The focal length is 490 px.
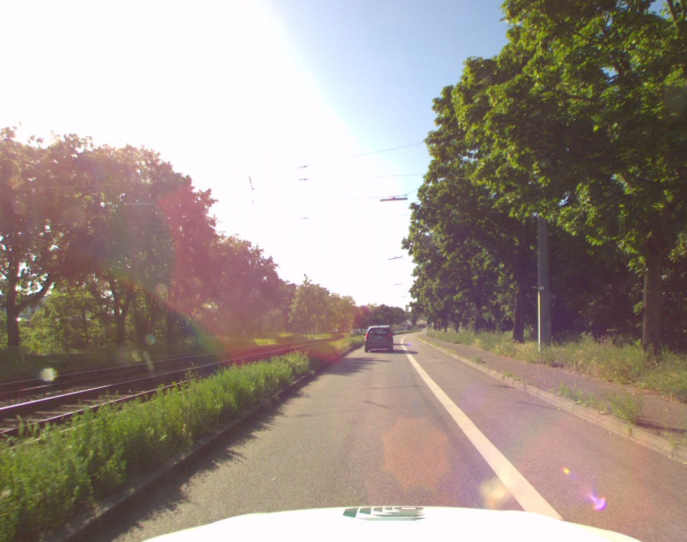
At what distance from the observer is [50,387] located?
11514 mm

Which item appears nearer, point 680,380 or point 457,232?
point 680,380

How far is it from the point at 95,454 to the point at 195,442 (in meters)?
1.42

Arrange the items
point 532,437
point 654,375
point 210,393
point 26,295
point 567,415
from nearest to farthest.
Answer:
1. point 532,437
2. point 210,393
3. point 567,415
4. point 654,375
5. point 26,295

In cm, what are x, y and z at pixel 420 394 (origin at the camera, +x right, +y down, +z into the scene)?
(165, 261, 1016)

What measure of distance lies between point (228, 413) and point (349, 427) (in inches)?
72.5

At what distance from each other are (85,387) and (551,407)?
9953 mm

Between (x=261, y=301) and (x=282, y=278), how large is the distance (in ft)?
12.3

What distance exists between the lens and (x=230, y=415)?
24.1 ft

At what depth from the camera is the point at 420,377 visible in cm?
1362

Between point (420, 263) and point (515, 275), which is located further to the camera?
point (420, 263)

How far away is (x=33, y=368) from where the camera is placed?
1500 cm

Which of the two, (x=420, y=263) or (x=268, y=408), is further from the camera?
(x=420, y=263)

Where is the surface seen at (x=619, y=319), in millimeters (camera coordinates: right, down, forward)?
(13425, 2299, 22808)

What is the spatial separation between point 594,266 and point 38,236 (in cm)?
3029

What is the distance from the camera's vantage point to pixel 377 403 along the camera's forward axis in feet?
29.9

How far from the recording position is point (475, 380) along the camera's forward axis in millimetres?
12938

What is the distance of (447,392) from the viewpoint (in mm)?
10519

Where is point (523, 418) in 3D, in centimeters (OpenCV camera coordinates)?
(289, 234, 751)

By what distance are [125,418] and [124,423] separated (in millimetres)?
49

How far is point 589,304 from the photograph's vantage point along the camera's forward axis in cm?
2295

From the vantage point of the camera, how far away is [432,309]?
2242 inches

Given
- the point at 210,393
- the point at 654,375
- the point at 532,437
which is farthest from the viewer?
the point at 654,375
